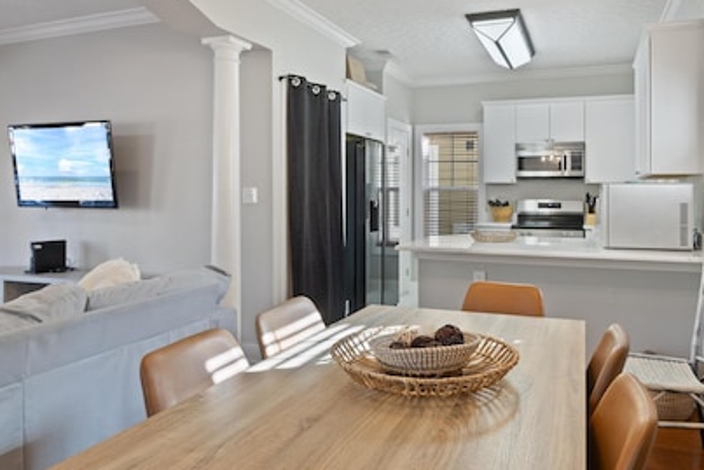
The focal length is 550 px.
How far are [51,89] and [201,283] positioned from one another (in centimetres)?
323

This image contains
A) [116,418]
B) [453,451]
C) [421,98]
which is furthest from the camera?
[421,98]

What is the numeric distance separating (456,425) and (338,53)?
4.17m

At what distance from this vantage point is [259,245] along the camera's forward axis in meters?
4.04

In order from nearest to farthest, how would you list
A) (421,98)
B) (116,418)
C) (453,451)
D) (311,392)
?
(453,451)
(311,392)
(116,418)
(421,98)

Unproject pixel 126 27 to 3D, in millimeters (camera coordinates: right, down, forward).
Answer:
(-1758, -1648, 4509)

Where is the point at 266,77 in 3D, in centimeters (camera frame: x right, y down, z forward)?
(-59, -112, 393)

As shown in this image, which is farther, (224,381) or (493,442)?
(224,381)

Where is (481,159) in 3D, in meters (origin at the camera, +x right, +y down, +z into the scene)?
(1.45, -0.84, 5.94)

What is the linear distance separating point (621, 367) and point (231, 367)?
1.08 m

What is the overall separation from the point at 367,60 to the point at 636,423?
512 cm

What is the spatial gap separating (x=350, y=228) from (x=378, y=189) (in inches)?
32.5

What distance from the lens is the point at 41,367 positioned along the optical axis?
6.27ft

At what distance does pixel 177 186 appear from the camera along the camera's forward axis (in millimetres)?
4382

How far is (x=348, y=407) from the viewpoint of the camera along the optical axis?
1237 mm

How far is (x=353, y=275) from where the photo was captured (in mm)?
4968

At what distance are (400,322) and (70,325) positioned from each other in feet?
3.79

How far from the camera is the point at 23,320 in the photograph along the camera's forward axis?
1.97m

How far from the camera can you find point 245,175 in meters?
4.04

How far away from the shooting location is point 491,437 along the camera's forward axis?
105 cm

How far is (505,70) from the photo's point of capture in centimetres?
575

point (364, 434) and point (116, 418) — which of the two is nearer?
point (364, 434)

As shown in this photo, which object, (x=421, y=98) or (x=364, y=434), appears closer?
(x=364, y=434)
